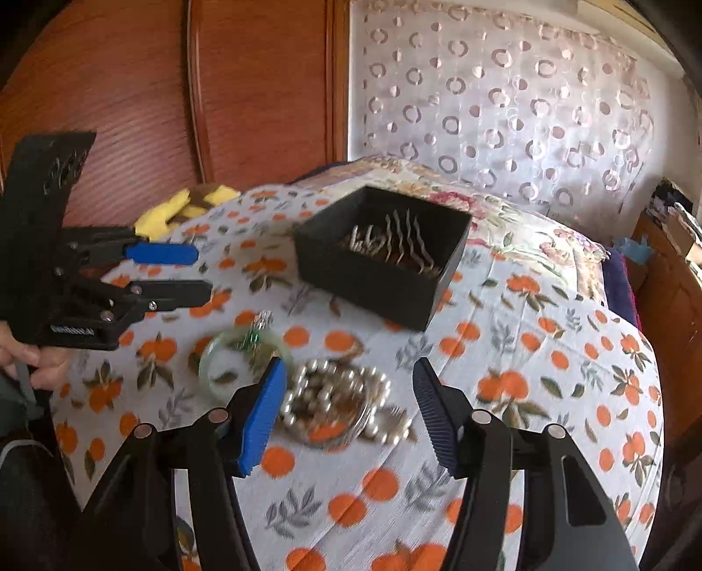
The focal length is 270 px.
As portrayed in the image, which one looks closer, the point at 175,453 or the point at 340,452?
the point at 175,453

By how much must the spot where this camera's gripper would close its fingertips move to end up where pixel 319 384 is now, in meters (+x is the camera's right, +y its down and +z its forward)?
(-0.020, 0.019, 0.034)

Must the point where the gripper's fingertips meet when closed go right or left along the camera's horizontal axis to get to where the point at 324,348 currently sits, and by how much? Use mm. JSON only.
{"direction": "left", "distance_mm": 20}

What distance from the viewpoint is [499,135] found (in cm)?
144.3

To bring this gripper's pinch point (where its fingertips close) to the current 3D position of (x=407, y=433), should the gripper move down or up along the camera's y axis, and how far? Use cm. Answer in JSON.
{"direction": "down", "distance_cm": 4.8}

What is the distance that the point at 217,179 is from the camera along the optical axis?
2.706 ft

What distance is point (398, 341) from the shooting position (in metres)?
0.20

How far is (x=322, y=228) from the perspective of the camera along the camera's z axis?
0.819ft

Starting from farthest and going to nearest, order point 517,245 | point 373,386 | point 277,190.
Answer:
point 517,245, point 277,190, point 373,386

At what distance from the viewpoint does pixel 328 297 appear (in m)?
0.24

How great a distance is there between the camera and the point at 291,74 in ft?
2.72

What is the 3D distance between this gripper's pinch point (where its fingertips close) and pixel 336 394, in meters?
0.04

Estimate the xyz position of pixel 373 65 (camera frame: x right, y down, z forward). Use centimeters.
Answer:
(19.1, -184.5, 156.4)

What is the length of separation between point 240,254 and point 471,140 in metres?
1.98

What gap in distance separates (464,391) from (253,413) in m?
0.15

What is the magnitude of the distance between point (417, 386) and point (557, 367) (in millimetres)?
166

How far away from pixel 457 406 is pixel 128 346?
26.8cm

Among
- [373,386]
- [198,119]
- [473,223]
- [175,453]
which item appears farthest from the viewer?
[473,223]

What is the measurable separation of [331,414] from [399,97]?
2.26m

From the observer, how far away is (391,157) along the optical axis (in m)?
1.33

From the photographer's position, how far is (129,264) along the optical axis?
0.28 meters

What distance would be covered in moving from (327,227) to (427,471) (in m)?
0.22

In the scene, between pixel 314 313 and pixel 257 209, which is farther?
pixel 257 209

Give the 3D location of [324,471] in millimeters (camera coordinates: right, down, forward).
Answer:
(-14, 102, 133)

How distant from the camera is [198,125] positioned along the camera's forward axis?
2.125ft

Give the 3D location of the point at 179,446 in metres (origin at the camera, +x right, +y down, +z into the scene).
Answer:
(-0.054, 0.048, 0.063)

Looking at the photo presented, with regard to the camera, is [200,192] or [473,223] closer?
[200,192]
